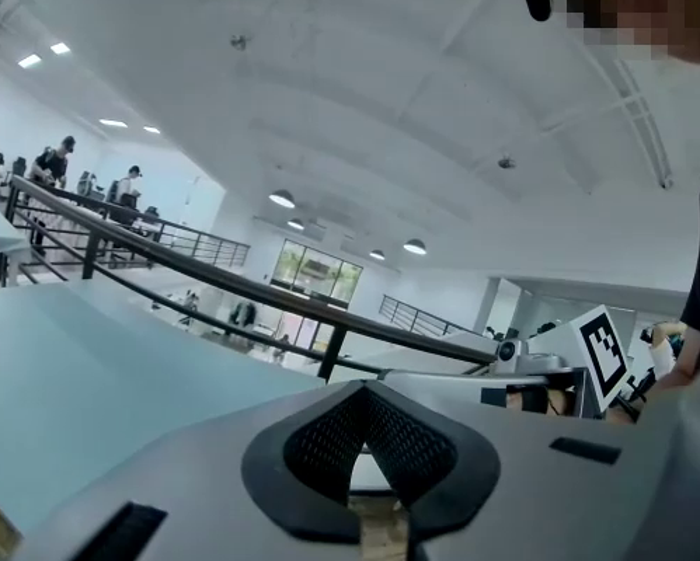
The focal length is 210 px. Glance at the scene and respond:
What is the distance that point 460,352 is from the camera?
110.9 centimetres

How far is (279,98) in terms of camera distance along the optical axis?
2794 mm

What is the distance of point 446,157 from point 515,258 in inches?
85.17

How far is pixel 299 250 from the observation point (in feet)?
22.159

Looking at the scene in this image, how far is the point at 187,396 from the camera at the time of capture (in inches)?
17.88

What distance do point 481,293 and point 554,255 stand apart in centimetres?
169.5

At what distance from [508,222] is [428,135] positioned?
2.334 metres

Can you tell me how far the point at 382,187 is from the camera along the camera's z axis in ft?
14.749

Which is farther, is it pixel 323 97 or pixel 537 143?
pixel 323 97

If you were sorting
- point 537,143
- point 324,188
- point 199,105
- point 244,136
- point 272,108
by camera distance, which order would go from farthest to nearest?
point 324,188 > point 244,136 > point 272,108 > point 199,105 > point 537,143

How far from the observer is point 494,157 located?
2556mm

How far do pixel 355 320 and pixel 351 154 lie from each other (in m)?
3.887

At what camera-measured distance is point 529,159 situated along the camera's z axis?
87.24 inches

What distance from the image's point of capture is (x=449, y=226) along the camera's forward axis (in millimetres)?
5029

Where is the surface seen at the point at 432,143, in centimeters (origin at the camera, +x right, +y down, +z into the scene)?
(130.1, -218.3, 287.1)

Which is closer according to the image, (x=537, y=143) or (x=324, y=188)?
(x=537, y=143)

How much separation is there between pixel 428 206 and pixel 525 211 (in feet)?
6.838

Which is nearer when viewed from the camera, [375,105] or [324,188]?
[375,105]

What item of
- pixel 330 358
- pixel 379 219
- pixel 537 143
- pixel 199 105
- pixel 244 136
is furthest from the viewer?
pixel 379 219

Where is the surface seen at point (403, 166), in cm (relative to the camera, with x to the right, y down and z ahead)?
(99.4, -216.8, 363.1)

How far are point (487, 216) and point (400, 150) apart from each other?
244.1 centimetres

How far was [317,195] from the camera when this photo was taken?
19.417 feet

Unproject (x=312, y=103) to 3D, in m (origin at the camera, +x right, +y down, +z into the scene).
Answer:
(-0.639, -2.856, 2.792)
